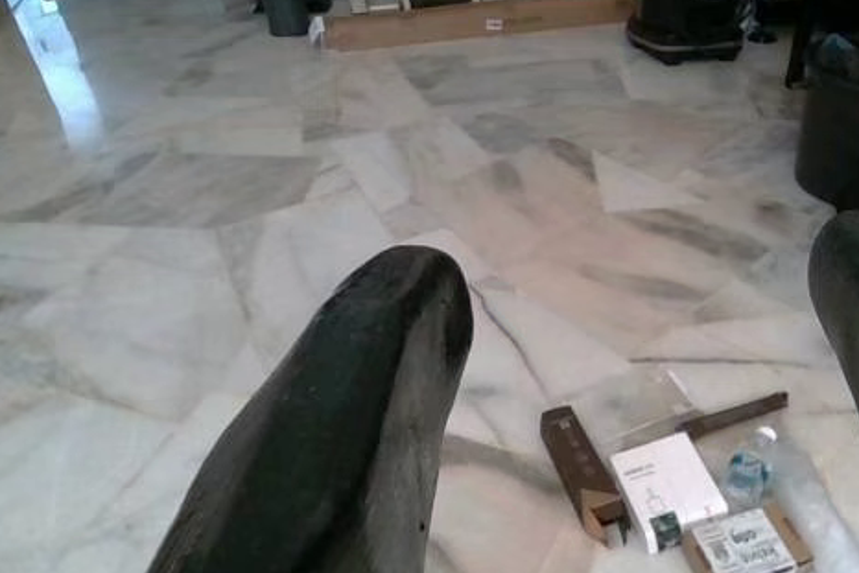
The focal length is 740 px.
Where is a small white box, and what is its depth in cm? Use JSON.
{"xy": [664, 481], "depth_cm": 92.1}
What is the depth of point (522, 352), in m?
1.153
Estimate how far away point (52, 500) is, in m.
0.944
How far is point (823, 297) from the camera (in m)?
0.100
